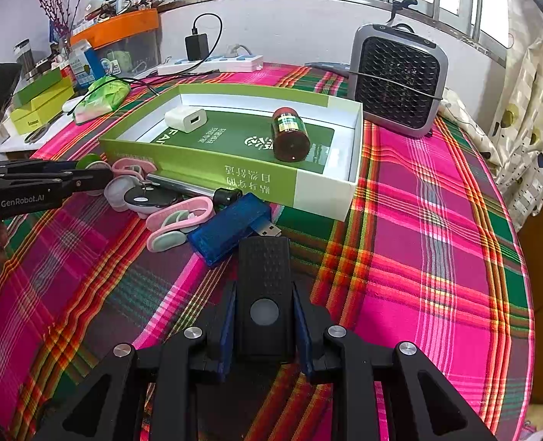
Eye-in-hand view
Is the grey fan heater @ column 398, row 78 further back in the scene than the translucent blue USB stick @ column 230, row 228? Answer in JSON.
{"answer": true}
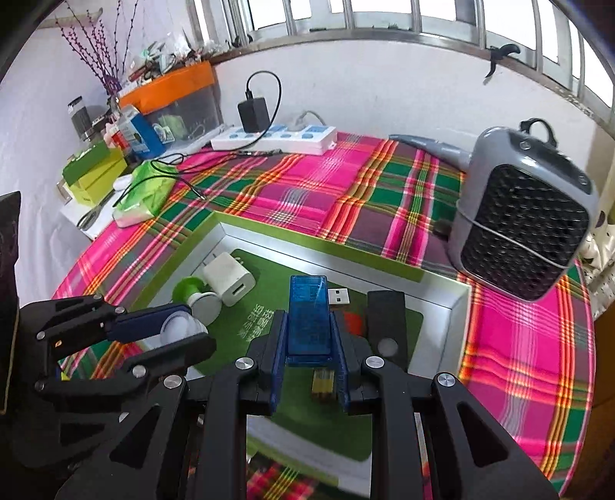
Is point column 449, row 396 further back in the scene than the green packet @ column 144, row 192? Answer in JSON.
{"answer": false}
